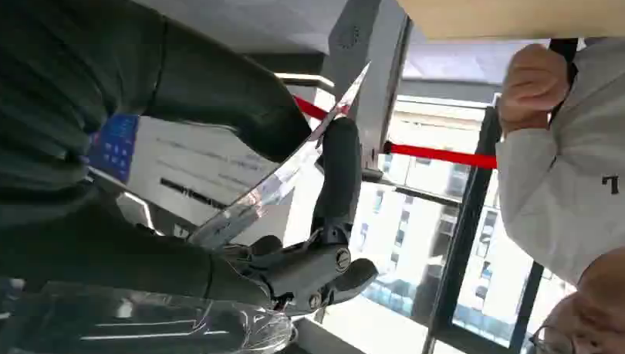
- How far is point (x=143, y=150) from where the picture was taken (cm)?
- Roughly 473.1cm.
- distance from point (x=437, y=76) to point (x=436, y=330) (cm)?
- Roughly 237.7cm.
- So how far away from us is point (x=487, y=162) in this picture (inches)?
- Roughly 52.0in.
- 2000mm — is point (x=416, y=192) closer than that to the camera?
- No.
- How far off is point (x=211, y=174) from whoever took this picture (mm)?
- Roughly 3926mm.
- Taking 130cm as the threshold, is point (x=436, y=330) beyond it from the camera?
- Yes.
